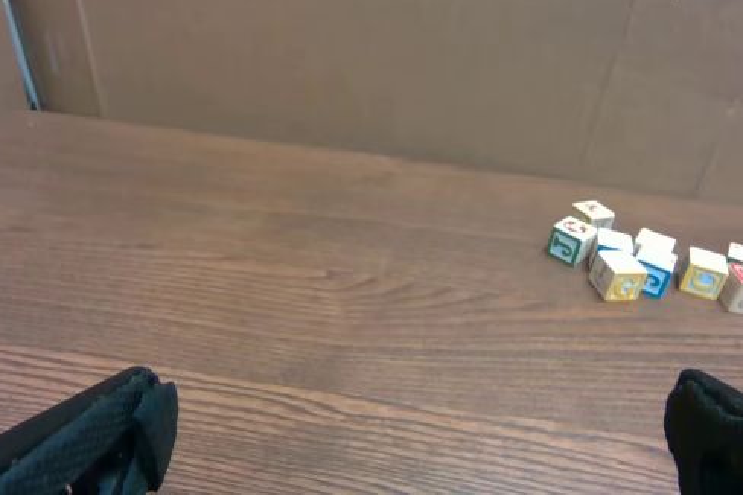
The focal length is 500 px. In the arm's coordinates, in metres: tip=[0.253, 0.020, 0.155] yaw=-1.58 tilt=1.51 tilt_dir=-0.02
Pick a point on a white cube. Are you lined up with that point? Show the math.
White cube: at (593, 212)
Spot straight below the gripper: below the image
Gap right in the image ≈ 0.199 m
Gap up in the image ≈ 0.354 m
Image right, in the arm's axes = (cos(yaw), sin(yaw)) = (cos(-1.58), sin(-1.58)) = (-0.009, -1.000)
Image up, in the arm's axes = (-sin(yaw), cos(yaw)) = (1.000, -0.009)
Move = gap right · image right + gap up · image up = 0.199 · (-0.009, -1.000) + 0.354 · (1.000, -0.009) = (0.352, -0.202) m
Goal = tip + move = (0.253, 0.020) + (0.352, -0.202) = (0.605, -0.182) m
Distance to move = √(0.352² + (-0.202)²) = 0.406 m
Lined up (within 0.02 m)? 0.406 ≥ 0.02, so no
